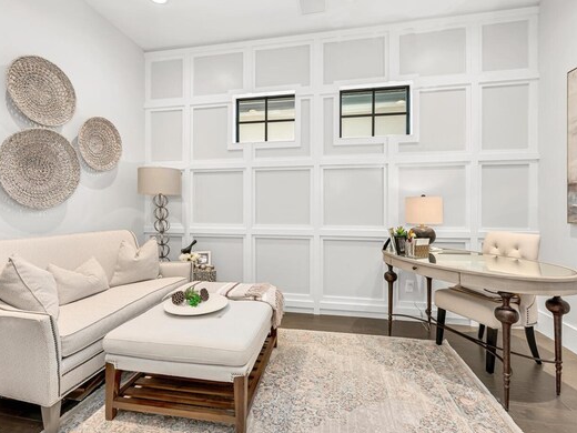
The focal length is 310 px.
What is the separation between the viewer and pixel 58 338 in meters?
1.56

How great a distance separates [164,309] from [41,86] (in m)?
2.09

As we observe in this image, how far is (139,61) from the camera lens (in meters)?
3.67

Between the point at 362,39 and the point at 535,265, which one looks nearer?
the point at 535,265

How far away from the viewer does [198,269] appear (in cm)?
331

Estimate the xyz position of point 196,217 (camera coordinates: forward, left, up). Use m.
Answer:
(3.70, 1.11, 0.00)

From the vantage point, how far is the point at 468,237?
316 centimetres

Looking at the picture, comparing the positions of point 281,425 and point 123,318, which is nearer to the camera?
point 281,425

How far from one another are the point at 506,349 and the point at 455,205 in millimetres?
1669

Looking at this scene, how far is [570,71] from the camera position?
8.44 feet

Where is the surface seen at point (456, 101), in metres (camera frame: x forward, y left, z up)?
(3.17, -1.70, 1.17)

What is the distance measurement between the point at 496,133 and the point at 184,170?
3380 mm

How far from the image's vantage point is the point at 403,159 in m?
3.23

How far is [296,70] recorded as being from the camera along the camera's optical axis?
345 centimetres

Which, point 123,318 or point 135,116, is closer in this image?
point 123,318

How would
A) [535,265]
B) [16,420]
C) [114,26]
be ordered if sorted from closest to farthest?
[16,420], [535,265], [114,26]

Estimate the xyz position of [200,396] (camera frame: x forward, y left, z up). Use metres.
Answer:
(1.78, 0.51, -1.03)

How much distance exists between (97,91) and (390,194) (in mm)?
3188

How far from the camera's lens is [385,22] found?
10.6 ft

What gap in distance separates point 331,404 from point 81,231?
8.67 ft

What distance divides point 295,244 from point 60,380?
2.37m

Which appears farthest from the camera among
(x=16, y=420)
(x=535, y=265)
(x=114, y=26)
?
(x=114, y=26)

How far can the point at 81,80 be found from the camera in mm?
2850
